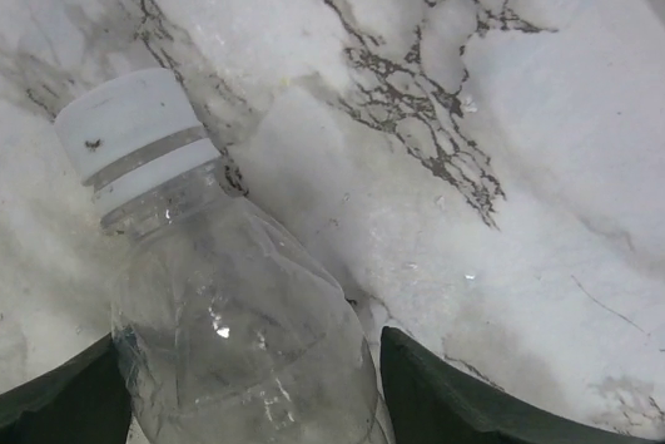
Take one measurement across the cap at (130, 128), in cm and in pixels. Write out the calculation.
Real size ~ 2.9 cm
Opposite edges: (107, 83), (158, 183)
Size in the image = sqrt((158 - 107)**2 + (183 - 83)**2) = 112 px
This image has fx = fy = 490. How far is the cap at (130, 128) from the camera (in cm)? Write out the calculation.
Distance = focal length * real size / size in the image = 490 * 2.9 / 112 = 12.7 cm
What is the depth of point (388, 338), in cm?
13.7
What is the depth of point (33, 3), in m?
0.134
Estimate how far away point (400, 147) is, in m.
0.148
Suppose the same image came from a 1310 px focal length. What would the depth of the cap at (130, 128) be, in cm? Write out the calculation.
Distance = focal length * real size / size in the image = 1310 * 2.9 / 112 = 33.9 cm
